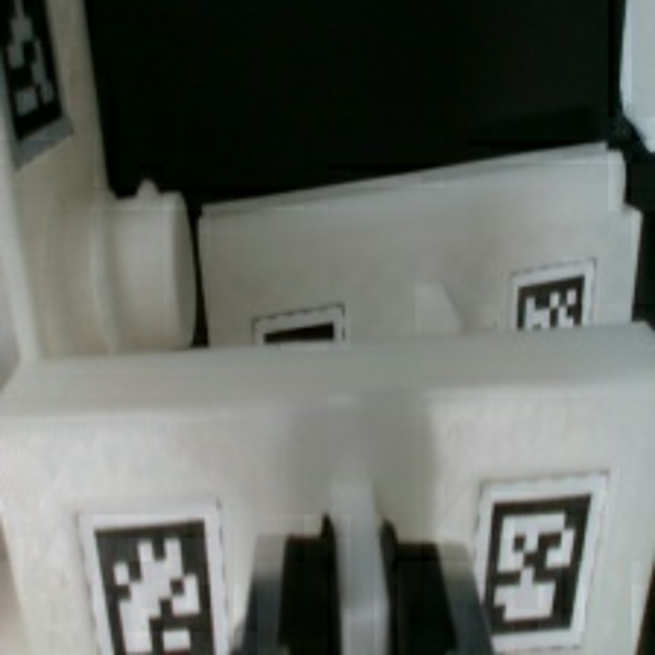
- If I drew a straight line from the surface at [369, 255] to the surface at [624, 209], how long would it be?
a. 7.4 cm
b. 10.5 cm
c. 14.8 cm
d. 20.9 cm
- a.
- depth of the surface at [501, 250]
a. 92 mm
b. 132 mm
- b.
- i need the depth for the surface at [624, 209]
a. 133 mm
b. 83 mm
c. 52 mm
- a.
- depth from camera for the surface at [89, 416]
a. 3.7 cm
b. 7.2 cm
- b.
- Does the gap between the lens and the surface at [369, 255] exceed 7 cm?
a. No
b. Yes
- b.
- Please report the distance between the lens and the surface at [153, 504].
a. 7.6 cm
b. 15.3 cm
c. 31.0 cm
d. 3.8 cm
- a.
